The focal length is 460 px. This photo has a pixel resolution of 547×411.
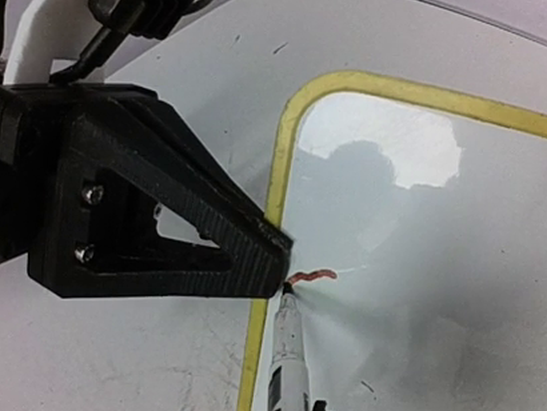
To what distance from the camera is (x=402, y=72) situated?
1.424ft

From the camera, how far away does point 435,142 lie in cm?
11.4

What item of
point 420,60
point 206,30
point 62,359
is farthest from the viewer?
point 206,30

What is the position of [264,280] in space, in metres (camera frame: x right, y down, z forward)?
(-0.003, 0.023, 0.140)

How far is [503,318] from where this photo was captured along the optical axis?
0.383 feet

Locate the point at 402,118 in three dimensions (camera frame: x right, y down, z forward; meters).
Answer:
(0.034, -0.023, 0.117)

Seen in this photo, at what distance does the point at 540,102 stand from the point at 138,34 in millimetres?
389

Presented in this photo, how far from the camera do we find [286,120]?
0.433 ft

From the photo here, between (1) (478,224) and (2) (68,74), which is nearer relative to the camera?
(1) (478,224)

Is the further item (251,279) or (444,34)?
(444,34)

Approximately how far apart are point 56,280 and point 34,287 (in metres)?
0.232

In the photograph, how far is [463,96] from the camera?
0.355 ft

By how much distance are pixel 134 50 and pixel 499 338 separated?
53.1 centimetres

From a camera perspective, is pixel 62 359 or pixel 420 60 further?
pixel 420 60

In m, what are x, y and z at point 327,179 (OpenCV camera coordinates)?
(0.016, -0.007, 0.132)

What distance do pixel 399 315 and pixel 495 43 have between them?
0.437 m

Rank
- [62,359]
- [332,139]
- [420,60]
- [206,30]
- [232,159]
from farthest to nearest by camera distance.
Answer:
[206,30] → [420,60] → [232,159] → [62,359] → [332,139]

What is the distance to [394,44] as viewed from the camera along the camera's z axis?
46.8cm

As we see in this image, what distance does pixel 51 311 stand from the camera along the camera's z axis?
12.51 inches

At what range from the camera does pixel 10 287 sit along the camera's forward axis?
33.8 centimetres

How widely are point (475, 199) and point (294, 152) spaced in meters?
0.053

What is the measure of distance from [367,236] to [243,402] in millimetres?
90

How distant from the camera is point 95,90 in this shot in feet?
0.486
